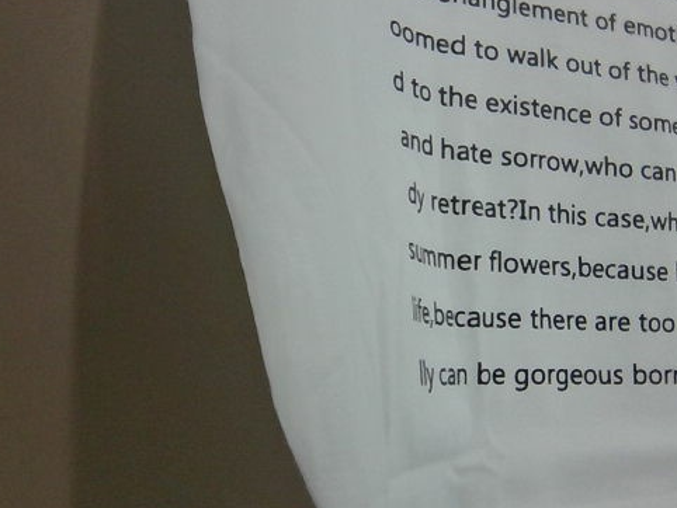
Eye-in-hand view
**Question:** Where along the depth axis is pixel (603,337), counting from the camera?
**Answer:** Somewhere near 0.248 metres.

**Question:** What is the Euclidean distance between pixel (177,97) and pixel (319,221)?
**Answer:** The distance is about 0.077 metres.

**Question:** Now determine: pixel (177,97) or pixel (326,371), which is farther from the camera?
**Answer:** I'd go with pixel (177,97).

